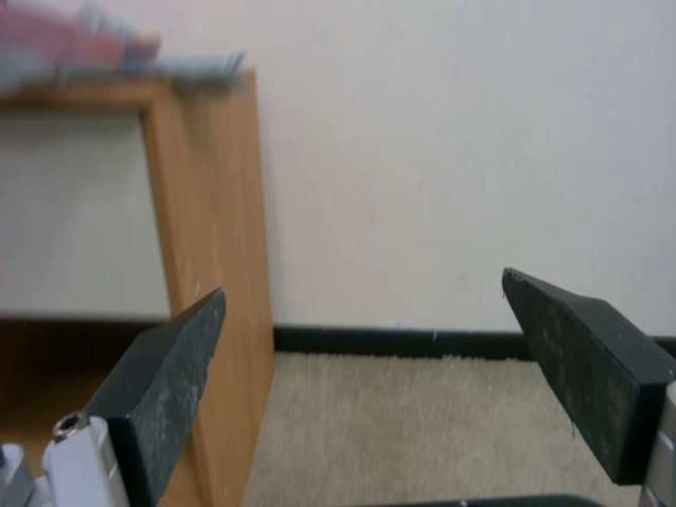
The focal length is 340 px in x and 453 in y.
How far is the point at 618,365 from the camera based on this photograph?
76 millimetres

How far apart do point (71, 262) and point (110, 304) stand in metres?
0.05

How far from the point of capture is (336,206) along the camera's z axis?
2.273 feet

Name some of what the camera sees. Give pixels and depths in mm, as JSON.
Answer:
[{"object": "wall", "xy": [451, 141], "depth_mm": 650}]

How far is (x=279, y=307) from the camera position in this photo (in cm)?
77.0

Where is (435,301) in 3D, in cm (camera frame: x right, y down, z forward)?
(21.4, 8.0, 76.0)

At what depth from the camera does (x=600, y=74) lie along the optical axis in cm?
61.0

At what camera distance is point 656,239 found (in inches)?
27.77

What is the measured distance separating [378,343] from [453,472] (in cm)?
26.6

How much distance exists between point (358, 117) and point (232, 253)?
1.027 ft

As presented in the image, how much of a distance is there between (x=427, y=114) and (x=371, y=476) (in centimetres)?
48.2

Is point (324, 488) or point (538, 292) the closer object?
point (538, 292)

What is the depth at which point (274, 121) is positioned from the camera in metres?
0.64

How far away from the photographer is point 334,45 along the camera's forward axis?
60.1 centimetres

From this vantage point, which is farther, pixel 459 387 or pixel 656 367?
pixel 459 387

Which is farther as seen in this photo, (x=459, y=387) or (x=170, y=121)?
(x=459, y=387)

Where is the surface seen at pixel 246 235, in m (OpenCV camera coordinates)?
(-0.142, -0.021, 0.533)

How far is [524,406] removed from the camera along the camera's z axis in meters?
0.67
